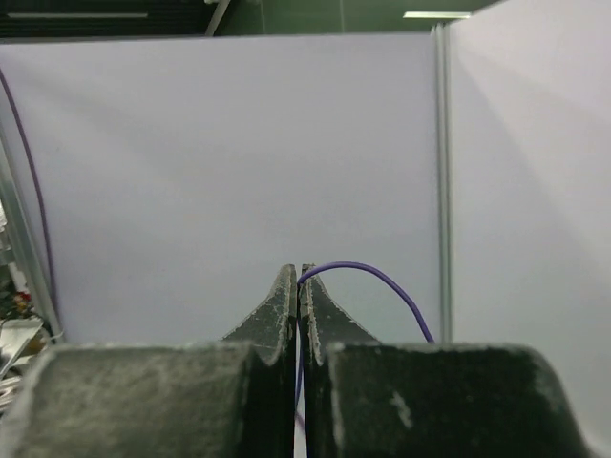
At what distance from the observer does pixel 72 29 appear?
3.820 metres

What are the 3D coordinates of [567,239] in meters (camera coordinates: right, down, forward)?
(0.549, 0.021, 0.769)

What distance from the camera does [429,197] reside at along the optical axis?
3.484 ft

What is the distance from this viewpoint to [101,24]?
389.2 centimetres

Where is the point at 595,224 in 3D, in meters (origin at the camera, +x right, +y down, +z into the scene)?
(0.564, -0.010, 0.714)

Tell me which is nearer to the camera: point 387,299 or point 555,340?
point 555,340

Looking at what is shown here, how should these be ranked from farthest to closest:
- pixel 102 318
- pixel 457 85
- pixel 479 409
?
pixel 457 85 > pixel 102 318 > pixel 479 409

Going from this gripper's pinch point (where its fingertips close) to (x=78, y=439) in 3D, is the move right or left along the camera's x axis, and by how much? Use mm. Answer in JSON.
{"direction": "left", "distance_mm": 16}

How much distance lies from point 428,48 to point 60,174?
0.924 m

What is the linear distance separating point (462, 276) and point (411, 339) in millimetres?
248

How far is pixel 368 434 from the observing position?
0.097ft

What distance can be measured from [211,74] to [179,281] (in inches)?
18.51

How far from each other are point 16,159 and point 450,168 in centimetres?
103.2

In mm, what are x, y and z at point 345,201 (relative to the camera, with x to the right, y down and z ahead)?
(107, -73, 975)

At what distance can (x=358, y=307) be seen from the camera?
3.466ft

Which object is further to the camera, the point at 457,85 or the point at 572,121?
the point at 457,85

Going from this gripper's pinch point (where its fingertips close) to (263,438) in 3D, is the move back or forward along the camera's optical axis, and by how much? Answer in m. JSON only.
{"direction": "back", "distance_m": 0.101}

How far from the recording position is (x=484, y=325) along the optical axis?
3.378 ft

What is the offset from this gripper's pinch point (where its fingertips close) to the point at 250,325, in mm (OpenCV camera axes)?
(-10, 5, -61)

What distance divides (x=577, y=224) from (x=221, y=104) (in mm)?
787

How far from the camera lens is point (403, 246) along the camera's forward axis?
1065mm

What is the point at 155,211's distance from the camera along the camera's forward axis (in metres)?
0.825

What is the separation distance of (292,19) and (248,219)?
2.690 m

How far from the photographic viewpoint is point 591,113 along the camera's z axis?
683mm

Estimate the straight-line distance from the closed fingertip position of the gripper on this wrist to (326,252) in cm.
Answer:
84.0

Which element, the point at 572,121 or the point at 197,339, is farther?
the point at 197,339

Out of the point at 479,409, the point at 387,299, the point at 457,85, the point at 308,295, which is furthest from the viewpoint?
the point at 387,299
